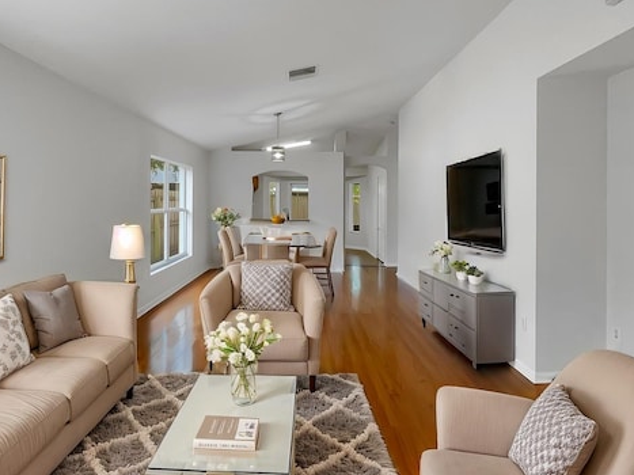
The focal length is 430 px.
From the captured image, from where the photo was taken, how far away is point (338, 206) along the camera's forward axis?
9199 mm

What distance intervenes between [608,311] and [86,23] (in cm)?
423

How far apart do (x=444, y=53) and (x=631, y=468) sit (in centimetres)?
467

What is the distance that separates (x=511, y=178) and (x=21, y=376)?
149 inches

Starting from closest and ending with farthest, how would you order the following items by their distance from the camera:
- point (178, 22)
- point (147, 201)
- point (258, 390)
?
1. point (258, 390)
2. point (178, 22)
3. point (147, 201)

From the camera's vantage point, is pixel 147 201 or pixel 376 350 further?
pixel 147 201

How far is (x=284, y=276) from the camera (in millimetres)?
3741

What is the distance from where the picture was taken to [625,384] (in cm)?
146

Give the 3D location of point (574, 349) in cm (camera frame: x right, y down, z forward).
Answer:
(198, 86, 348)

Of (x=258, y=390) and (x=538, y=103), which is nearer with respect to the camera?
(x=258, y=390)

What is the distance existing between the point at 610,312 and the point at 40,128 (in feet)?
15.2

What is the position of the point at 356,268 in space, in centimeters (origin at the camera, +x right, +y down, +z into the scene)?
(85, 68, 972)

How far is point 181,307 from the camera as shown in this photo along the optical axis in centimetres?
571

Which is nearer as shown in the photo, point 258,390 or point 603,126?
point 258,390

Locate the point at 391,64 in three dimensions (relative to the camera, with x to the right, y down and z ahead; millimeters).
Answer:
(847, -1996, 5067)

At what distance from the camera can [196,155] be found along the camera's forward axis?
809cm

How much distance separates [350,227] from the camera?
13877 millimetres

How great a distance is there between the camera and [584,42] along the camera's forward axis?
2.87m

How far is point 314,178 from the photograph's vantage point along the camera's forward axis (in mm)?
9175

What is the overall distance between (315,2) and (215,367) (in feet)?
9.43

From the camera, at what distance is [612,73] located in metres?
3.29

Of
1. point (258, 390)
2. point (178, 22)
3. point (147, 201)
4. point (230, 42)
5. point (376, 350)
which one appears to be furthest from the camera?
point (147, 201)

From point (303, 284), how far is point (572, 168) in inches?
88.0
